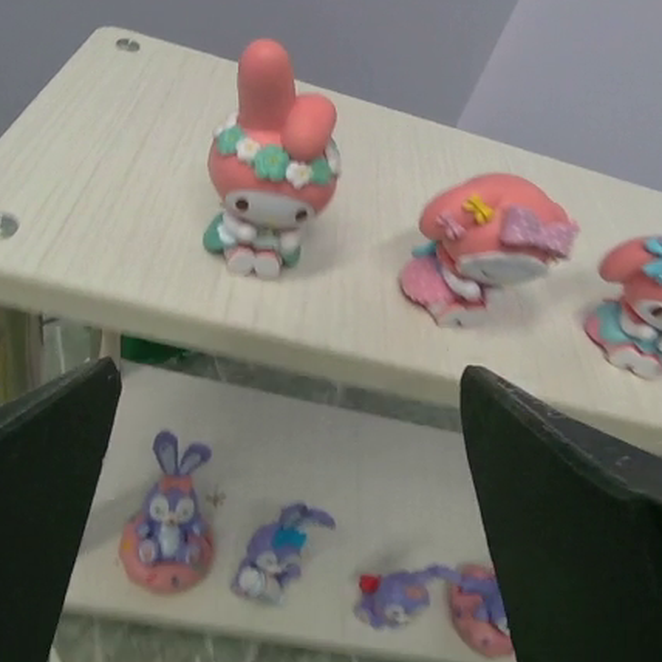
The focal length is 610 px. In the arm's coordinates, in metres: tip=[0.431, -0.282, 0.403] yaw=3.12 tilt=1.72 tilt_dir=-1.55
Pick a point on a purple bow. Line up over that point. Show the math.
Purple bow: pixel (523, 231)
Spot straight below the gripper: (258, 450)
Offset right in the picture ≈ 0.070 m
Offset up in the picture ≈ 0.062 m
Picture right, in the arm's axes = (cos(yaw), sin(yaw)) = (cos(3.12), sin(3.12)) = (-1.000, 0.022)
Picture up, in the arm's axes = (-sin(yaw), cos(yaw)) = (-0.022, -1.000)
Move = offset right × picture right + offset up × picture up = 0.070 × (-1.000, 0.022) + 0.062 × (-0.022, -1.000) = (-0.071, -0.060) m
Target = tip + move = (0.431, -0.282) + (-0.071, -0.060) = (0.360, -0.342) m
Length of the move = √((-0.071)² + (-0.060)²) = 0.093 m
Already lined up (within 0.02 m)? 0.093 ≥ 0.02, so no
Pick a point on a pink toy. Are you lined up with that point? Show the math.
Pink toy: pixel (272, 153)
Spot straight below the gripper: (258, 450)
Offset right in the picture ≈ -0.014 m, ignoring height (the point only appears right of the landing spot because of the viewpoint)
Offset up in the picture ≈ 0.071 m
Picture right, in the arm's axes = (cos(yaw), sin(yaw)) = (cos(3.12), sin(3.12)) = (-1.000, 0.022)
Picture up, in the arm's axes = (-sin(yaw), cos(yaw)) = (-0.022, -1.000)
Move = offset right × picture right + offset up × picture up = -0.014 × (-1.000, 0.022) + 0.071 × (-0.022, -1.000) = (0.012, -0.071) m
Target = tip + move = (0.431, -0.282) + (0.012, -0.071) = (0.443, -0.353) m
Length of the move = √(0.012² + (-0.071)²) = 0.072 m
Lined up (within 0.02 m)? 0.072 ≥ 0.02, so no
